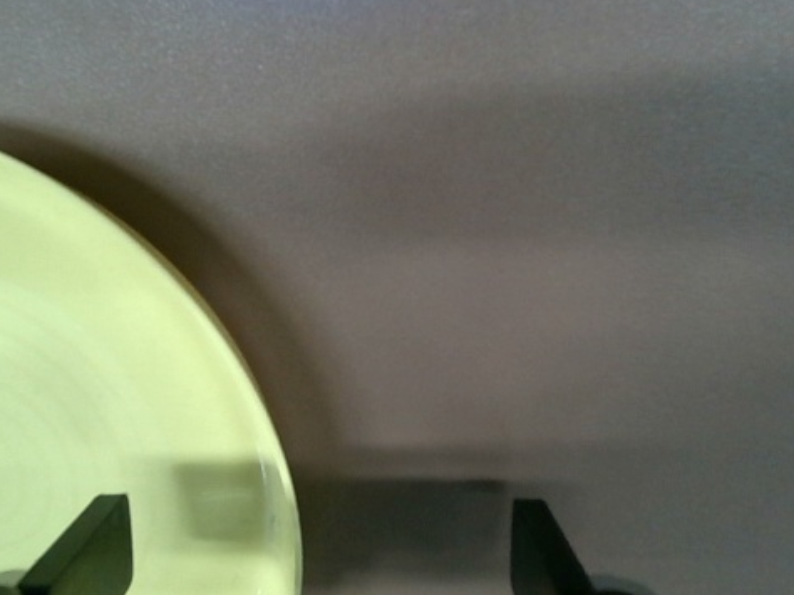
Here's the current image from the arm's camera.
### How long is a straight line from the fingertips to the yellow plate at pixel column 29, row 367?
3.2 in

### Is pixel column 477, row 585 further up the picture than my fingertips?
no

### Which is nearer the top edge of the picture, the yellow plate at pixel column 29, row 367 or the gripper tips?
the yellow plate at pixel column 29, row 367

